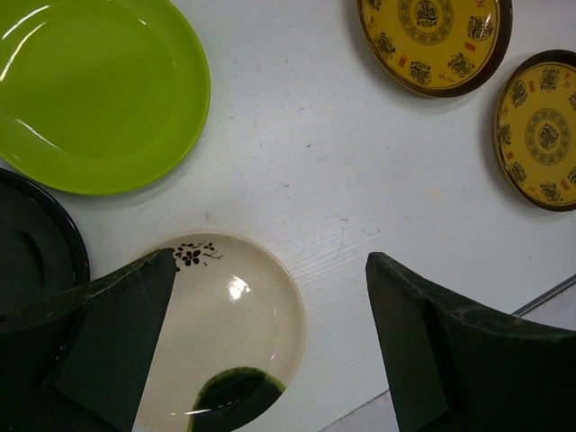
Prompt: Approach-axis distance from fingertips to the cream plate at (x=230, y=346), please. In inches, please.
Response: 0.6 in

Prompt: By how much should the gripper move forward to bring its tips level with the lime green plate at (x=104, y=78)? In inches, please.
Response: 5.9 in

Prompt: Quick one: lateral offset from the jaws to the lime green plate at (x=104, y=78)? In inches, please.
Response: Left: 4.7 in

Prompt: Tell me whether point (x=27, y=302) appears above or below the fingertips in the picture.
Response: Below

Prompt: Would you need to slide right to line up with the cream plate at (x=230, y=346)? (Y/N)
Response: N

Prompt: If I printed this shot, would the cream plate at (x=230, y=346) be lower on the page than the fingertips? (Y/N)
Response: Y

